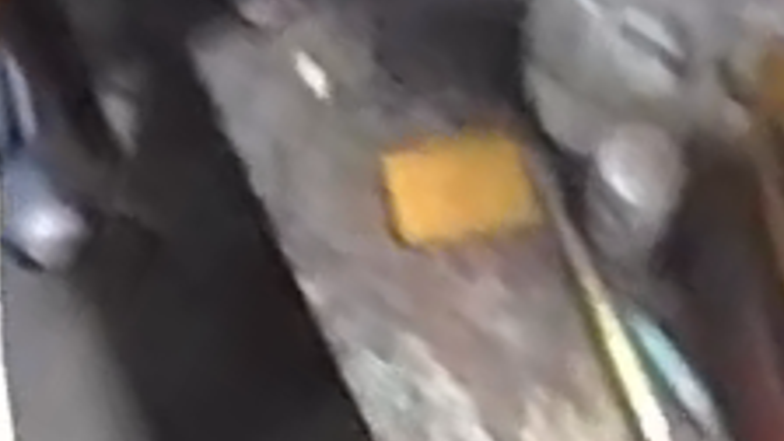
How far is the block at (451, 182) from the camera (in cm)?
100.5
